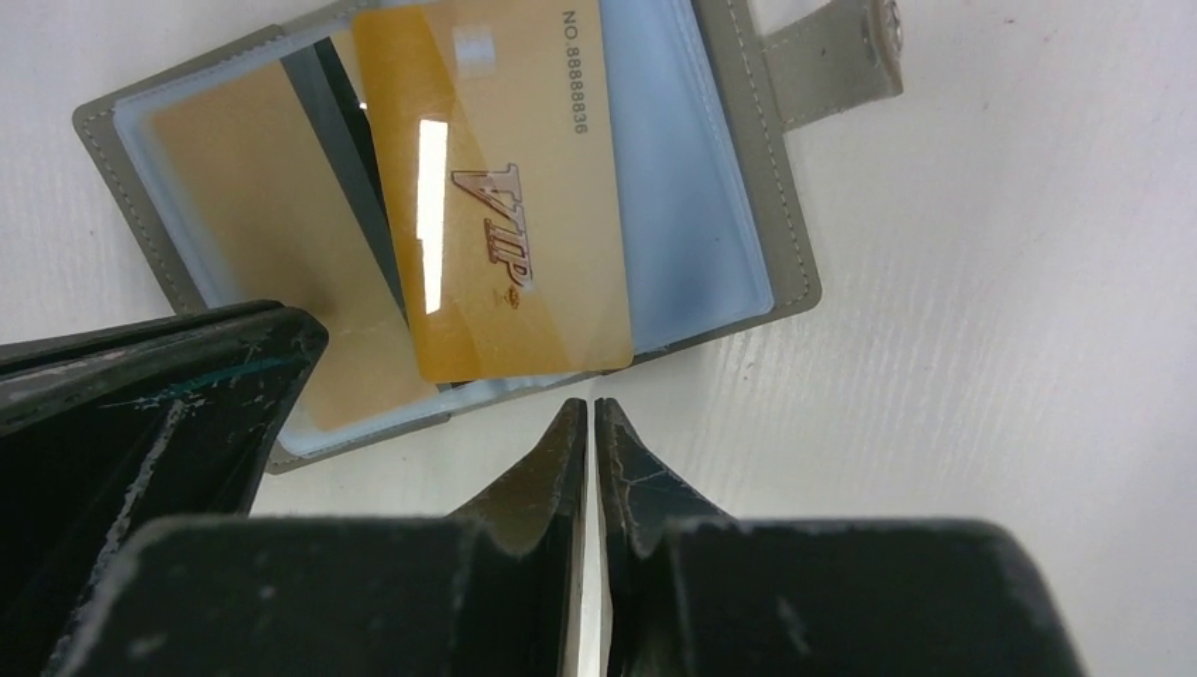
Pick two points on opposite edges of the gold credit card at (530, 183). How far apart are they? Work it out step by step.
True size ≈ 5.4 cm
Edges: (385, 198), (614, 175)
Size in pixels = √((614 - 385)² + (198 - 175)²) = 230 px
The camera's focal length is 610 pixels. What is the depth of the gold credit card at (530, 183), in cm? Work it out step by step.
Distance = focal length · true size / size in pixels = 610 · 5.4 / 230 = 14.3 cm
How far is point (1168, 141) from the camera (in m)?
0.14
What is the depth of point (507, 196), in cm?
14.3
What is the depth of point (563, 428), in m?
0.12
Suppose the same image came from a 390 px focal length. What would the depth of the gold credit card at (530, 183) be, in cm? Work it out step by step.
Distance = focal length · true size / size in pixels = 390 · 5.4 / 230 = 9.2 cm
